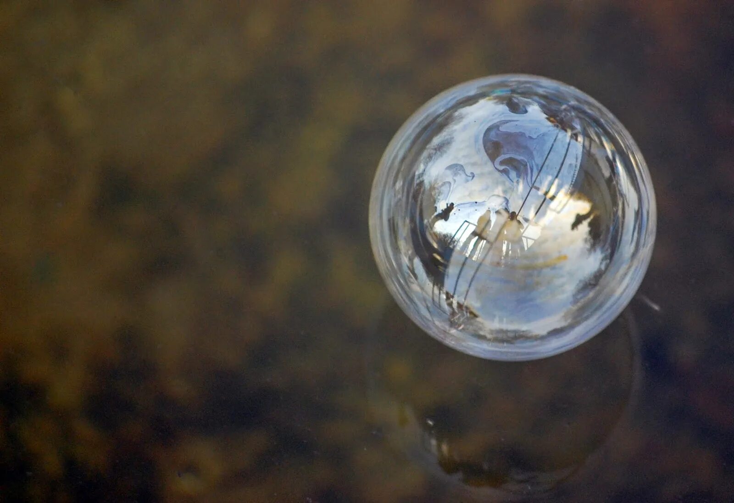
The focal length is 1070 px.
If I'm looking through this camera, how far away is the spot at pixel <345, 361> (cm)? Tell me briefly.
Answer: About 18.8 cm from the camera.
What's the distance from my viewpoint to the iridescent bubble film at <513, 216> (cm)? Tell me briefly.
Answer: 14.6 cm or so.
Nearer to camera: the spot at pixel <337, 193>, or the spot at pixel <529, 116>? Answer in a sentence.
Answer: The spot at pixel <529, 116> is in front.
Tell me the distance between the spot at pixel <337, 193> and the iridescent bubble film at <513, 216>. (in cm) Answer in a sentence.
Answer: My estimate is 5.2 cm.
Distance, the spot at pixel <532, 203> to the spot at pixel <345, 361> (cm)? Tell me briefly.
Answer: About 5.6 cm, straight-line.
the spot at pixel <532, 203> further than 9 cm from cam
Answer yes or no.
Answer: yes
